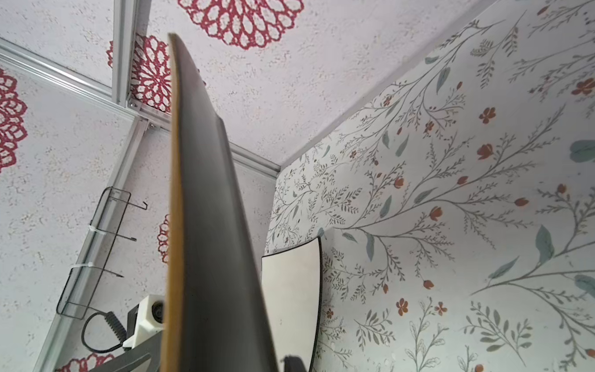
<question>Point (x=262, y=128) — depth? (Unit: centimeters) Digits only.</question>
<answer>71.5</answer>
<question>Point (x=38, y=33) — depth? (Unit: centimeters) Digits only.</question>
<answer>54.1</answer>
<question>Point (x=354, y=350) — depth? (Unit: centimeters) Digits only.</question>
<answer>37.4</answer>
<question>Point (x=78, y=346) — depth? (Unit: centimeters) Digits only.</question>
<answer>49.8</answer>
